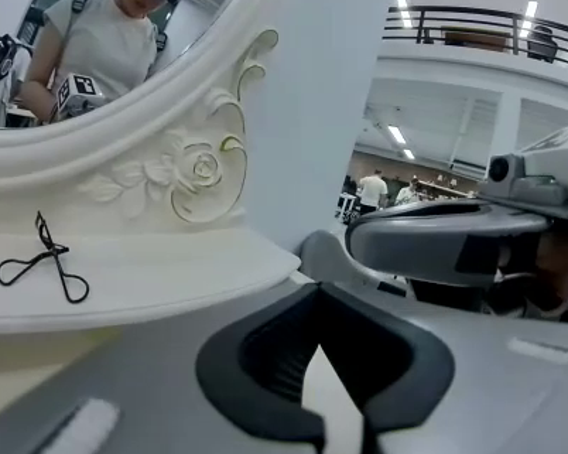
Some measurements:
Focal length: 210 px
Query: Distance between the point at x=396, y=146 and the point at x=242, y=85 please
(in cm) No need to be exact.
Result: 409
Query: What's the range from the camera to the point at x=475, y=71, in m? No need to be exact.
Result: 1.39
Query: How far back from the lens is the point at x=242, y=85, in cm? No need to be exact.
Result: 26
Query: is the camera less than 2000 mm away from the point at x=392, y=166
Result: nope
